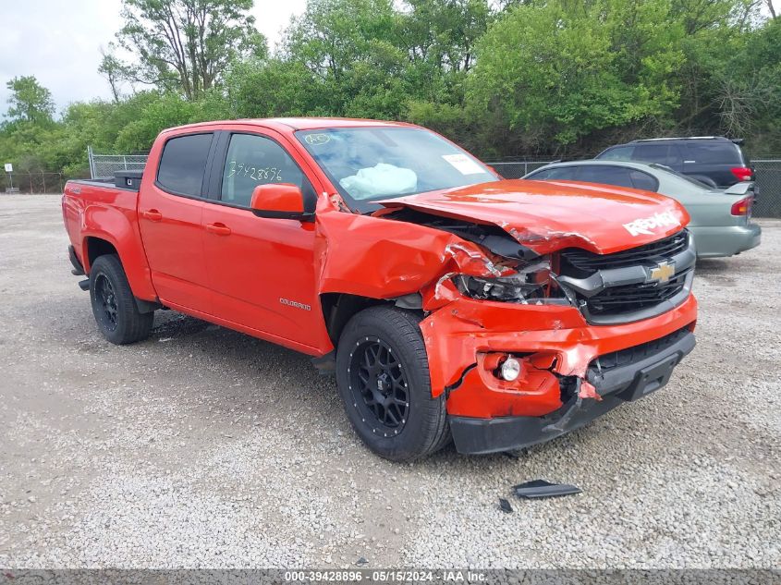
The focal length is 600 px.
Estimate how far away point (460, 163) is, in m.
4.39
